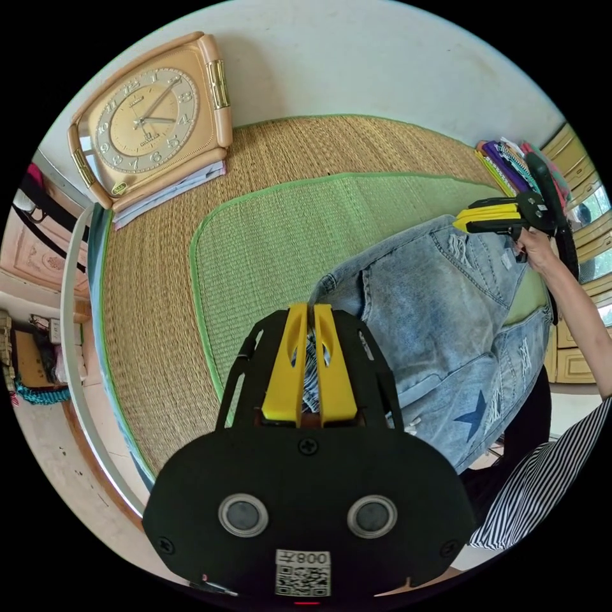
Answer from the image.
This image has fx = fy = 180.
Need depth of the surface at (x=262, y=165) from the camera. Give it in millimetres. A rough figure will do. 302
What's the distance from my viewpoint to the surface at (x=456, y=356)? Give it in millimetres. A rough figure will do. 266
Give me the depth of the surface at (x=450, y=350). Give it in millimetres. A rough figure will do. 266
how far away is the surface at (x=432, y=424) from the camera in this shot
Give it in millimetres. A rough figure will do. 237
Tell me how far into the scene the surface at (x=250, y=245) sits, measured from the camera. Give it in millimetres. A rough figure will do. 280
